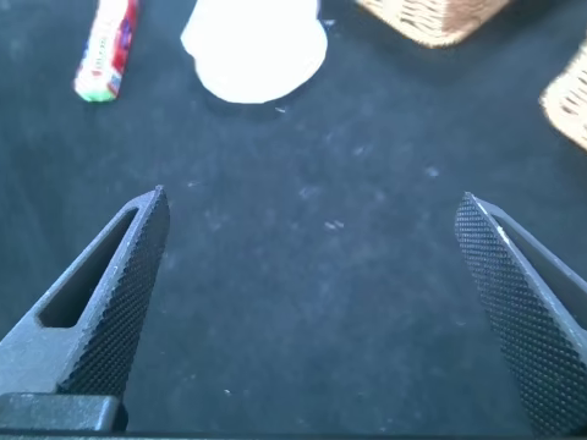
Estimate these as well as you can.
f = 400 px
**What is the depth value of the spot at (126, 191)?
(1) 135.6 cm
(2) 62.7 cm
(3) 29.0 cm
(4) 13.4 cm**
(3)

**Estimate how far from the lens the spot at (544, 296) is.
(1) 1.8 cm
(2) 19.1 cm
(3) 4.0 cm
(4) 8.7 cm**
(4)

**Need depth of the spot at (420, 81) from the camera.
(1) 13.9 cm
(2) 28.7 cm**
(2)

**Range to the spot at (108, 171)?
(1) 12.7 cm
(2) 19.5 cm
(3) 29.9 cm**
(3)

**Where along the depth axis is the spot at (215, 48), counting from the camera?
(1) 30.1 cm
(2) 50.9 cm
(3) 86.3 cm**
(1)

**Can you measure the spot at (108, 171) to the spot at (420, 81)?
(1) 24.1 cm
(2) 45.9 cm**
(1)

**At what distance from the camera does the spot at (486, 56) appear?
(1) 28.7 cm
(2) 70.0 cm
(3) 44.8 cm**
(1)

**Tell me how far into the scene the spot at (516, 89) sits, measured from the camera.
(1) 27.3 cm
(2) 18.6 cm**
(1)

